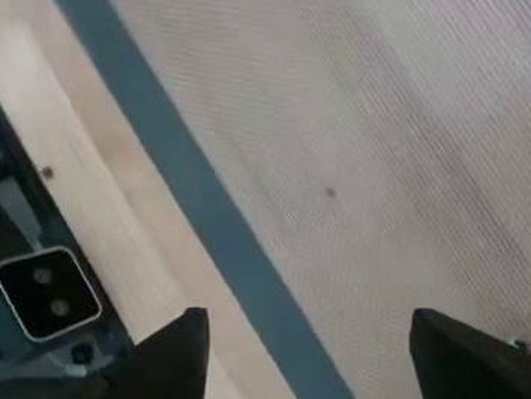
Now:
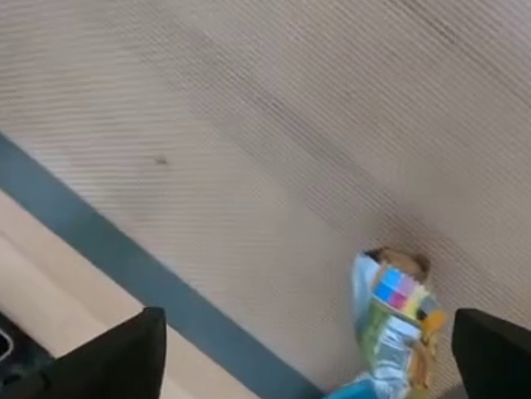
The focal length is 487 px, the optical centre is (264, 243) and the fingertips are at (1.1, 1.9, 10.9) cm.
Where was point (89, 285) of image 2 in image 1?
[200, 281]
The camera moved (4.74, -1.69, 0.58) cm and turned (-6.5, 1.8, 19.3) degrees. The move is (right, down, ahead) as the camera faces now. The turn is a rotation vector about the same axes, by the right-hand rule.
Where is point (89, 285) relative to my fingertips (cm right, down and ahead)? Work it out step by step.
Match in image 1: (200, 281)
Lens distortion: small
With the camera's turn undone = (200, 281) rotated by (6.5, -1.8, -19.3) degrees = (192, 248)
Shift in x = 192 - 89 = 103 px
Pixels from centre = 192 - 264 = -72 px
Depth = (focal length * move right - pixels from centre * move ahead) / shift = (487 * 4.74 - (-72) * 0.58) / 103 = (2308.38 - (-41.76)) / 103 = 2350.14 / 103 = 22.8 cm
Right of the camera = (x - centre x) * depth / focal length = (89 - 264) * 22.8 / 487 = -8.2 cm
Down from the camera = (y - centre y) * depth / focal length = (285 - 243) * 22.8 / 487 = 2.0 cm
Offset = (right, down, depth) - fingertips = (-8.2, 2.0, 22.8) - (1.1, 1.9, 10.9) = (-9.3, 0.1, 11.9) cm
Would closing now pinch that exact spot? no
